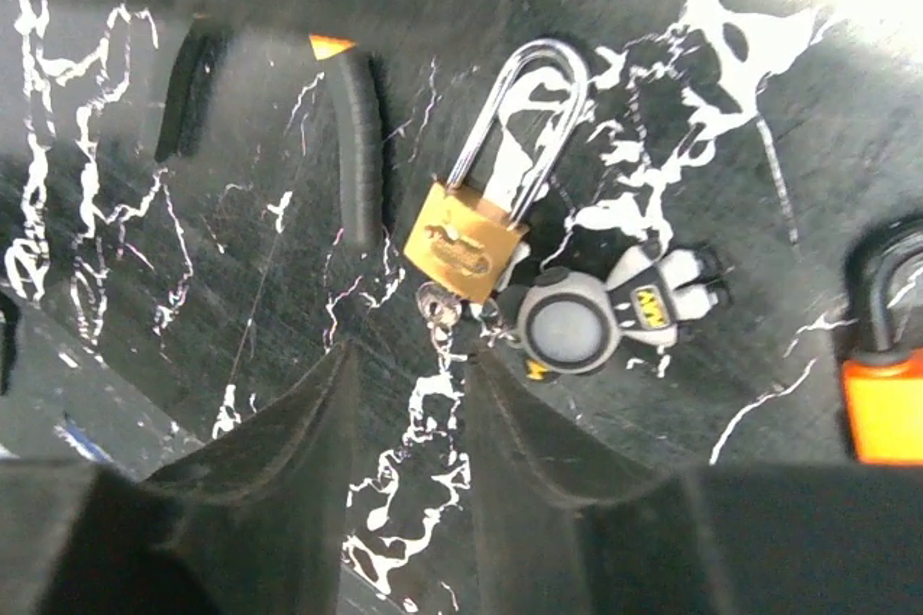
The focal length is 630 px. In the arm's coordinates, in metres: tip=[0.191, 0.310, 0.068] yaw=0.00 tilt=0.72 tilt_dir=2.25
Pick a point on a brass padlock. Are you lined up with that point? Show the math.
Brass padlock: pixel (465, 238)
Where the gripper would land if it went straight down: (458, 292)
Gap right in the picture ≈ 0.001 m
Gap up in the picture ≈ 0.017 m
Picture right, in the arm's axes = (cos(yaw), sin(yaw)) = (cos(0.00), sin(0.00)) = (1.000, 0.000)
Picture up, in the arm's axes = (-sin(yaw), cos(yaw)) = (0.000, 1.000)
Move = gap right × picture right + gap up × picture up = 0.001 × (1.000, 0.000) + 0.017 × (0.000, 1.000) = (0.001, 0.017) m
Target = tip + move = (0.191, 0.310) + (0.001, 0.017) = (0.192, 0.327) m
Distance to move = √(0.001² + 0.017²) = 0.017 m
Lined up (within 0.02 m)? 0.017 < 0.02, so yes
